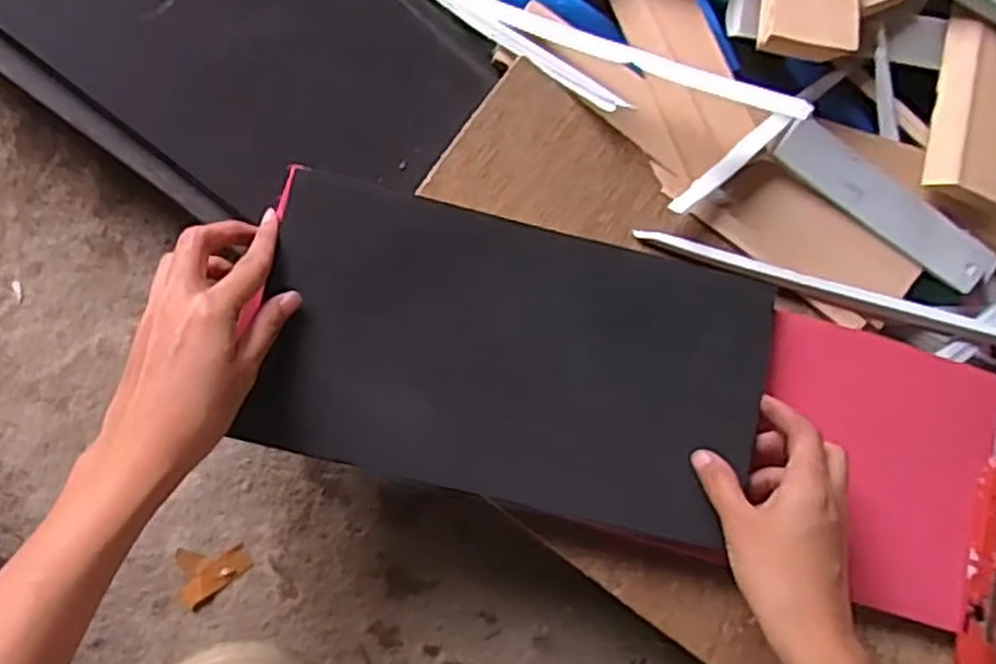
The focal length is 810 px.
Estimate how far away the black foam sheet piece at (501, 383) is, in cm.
45.5
